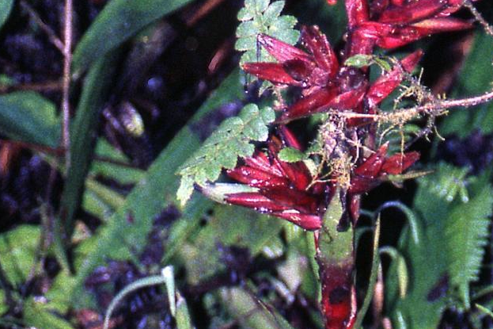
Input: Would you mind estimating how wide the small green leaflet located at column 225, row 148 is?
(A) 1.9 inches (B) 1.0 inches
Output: B
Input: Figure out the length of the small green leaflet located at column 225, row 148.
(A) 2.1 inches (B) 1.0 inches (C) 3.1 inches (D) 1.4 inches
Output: C
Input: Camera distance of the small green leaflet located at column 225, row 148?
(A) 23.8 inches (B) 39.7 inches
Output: B
